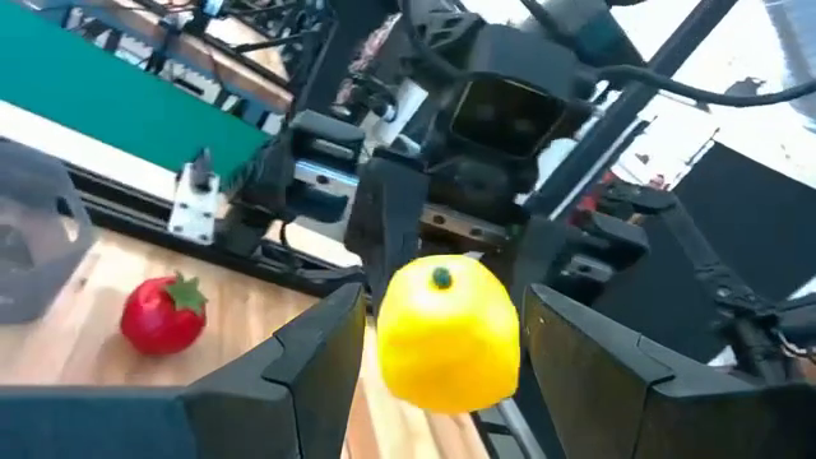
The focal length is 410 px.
Q: Which direction should the red fruit at (x=162, y=324) be pushed, toward the camera or away from the camera, so it ends up the same distance from the lens as the yellow fruit at (x=449, y=349)?
A: Toward the camera
Q: Mirror this picture across its horizontal midline: is the red fruit at (x=162, y=324) now left or right of centre?
A: Left
Q: Wiping the photo from its right edge toward its left edge, which gets reached sooner, the red fruit at (x=162, y=324) or the yellow fruit at (x=449, y=349)?
A: The yellow fruit
